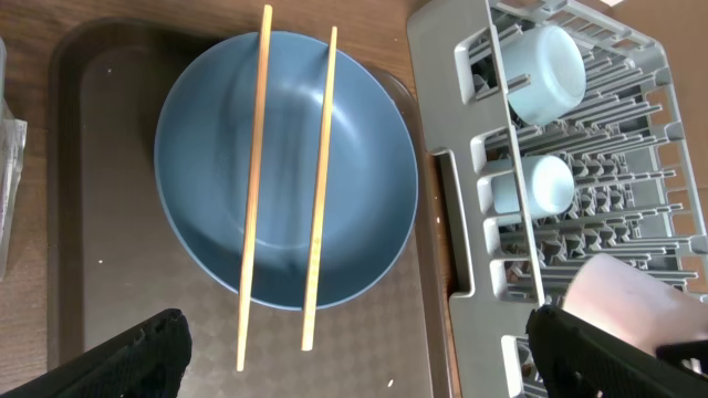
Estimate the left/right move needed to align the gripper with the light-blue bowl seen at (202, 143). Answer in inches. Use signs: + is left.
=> 4.3
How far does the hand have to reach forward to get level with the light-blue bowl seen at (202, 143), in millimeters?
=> 179
